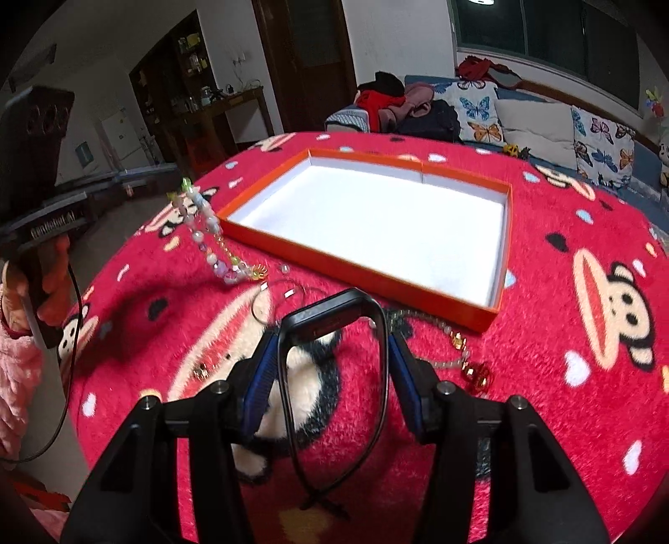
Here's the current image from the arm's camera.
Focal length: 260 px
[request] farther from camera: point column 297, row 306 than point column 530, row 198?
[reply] no
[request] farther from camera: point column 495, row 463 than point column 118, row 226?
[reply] no
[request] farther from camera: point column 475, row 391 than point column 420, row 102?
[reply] no
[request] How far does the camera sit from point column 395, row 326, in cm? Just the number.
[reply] 18.3
